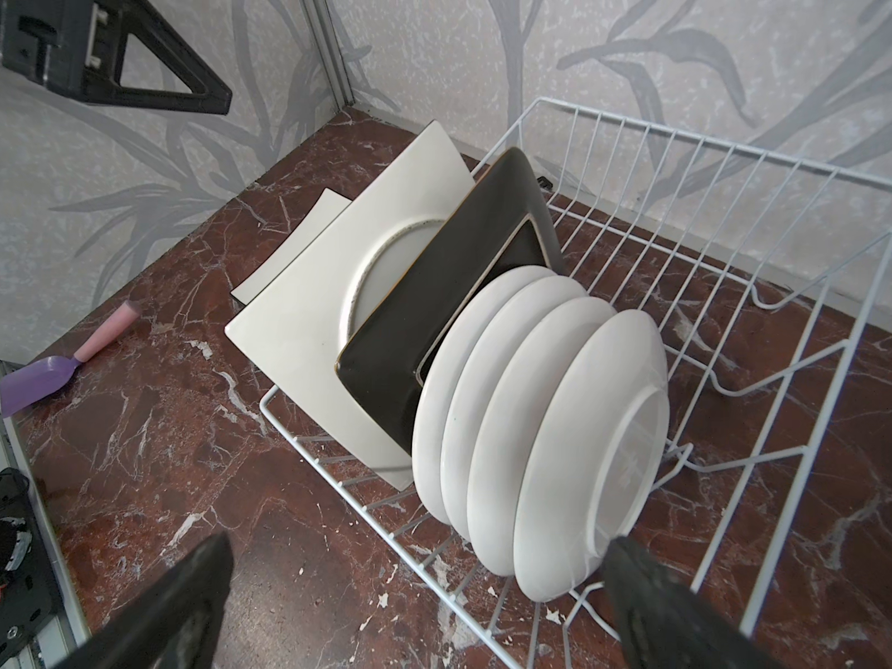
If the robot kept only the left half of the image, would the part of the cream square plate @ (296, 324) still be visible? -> yes
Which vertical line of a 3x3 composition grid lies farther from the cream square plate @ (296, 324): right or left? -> right
